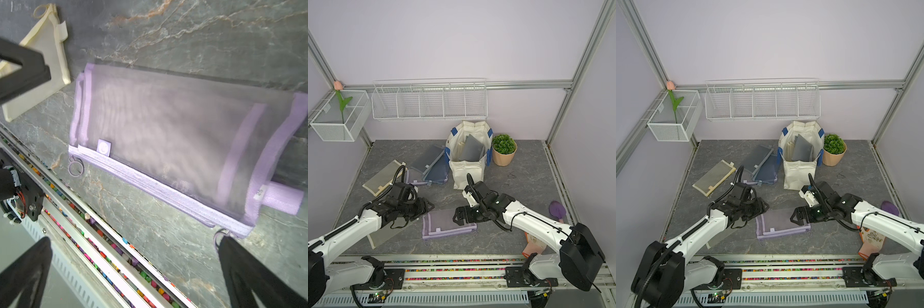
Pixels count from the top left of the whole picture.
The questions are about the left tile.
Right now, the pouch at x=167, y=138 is 4.8 inches from the gripper tips.
